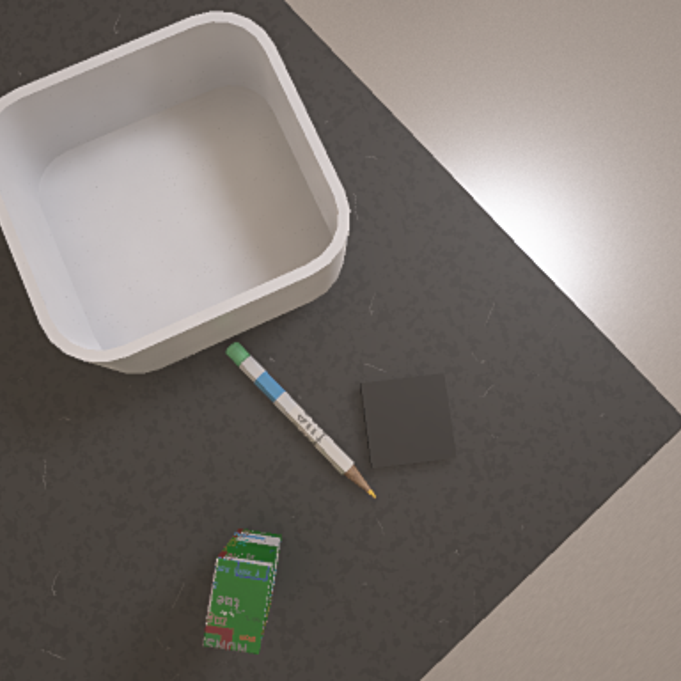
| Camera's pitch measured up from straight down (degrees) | 8 |
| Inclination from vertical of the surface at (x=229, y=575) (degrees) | 90 |
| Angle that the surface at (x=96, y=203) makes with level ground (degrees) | 0 |
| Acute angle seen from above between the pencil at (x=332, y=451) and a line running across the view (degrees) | 46 |
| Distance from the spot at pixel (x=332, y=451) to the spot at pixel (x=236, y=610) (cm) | 11.5 |
